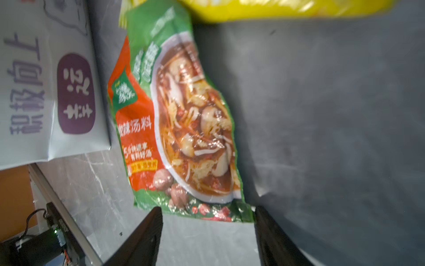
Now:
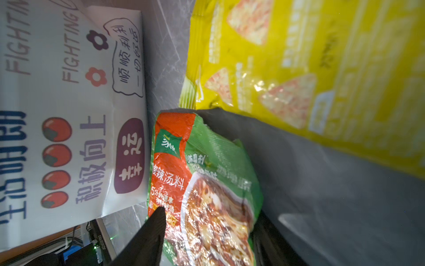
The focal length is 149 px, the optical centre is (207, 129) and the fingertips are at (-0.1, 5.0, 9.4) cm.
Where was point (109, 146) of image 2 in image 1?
[46, 74]
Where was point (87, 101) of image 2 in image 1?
[10, 13]
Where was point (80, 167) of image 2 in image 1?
[10, 89]
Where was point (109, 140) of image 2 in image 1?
[46, 68]
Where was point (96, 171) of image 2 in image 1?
[33, 99]
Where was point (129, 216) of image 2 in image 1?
[89, 180]
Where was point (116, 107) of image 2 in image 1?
[51, 34]
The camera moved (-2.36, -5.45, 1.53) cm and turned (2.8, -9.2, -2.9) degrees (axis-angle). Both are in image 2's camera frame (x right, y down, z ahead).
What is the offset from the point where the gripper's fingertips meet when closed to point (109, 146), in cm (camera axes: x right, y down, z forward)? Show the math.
In image 1: (46, 74)
Lens distortion: small
With the camera's turn undone = (46, 74) rotated by (-2.8, 9.2, 2.9) degrees = (95, 83)
Parallax in y = 83 − 146 = -63 px
Pixels from centre = 83 − 129 = -46 px
Depth = (focal length × move down − pixels from centre × move ahead) / parallax = (149 × (-5.45) − (-46) × 1.53) / (-63) = (-812.05 − (-70.38)) / (-63) = -741.67 / (-63) = 11.8 cm
Right of the camera = (x − centre x) × depth / focal length = (109 − 207) × 11.8 / 149 = -7.8 cm
Down from the camera = (y − centre y) × depth / focal length = (146 − 129) × 11.8 / 149 = 1.3 cm
From the fingertips = (right, down, depth) − fingertips = (-7.8, 1.3, 11.8) − (-0.1, 5.0, 9.4) = (-7.7, -3.7, 2.4) cm
Between the fingers? no
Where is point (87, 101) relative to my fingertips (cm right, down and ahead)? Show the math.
In image 1: (10, 13)
Lens distortion: small
With the camera's turn undone = (10, 13) rotated by (-2.8, 9.2, 2.9) degrees = (74, 34)
Parallax in y = 34 − 101 = -67 px
Pixels from centre = 34 − 129 = -95 px
Depth = (focal length × move down − pixels from centre × move ahead) / parallax = (149 × (-5.45) − (-95) × 1.53) / (-67) = (-812.05 − (-145.35)) / (-67) = -666.7 / (-67) = 10.0 cm
Right of the camera ≈ -8.0 cm
Down from the camera ≈ -1.7 cm
From the fingertips = (right, down, depth) − fingertips = (-8.0, -1.7, 10.0) − (-0.1, 5.0, 9.4) = (-7.9, -6.7, 0.6) cm
Between the fingers? no
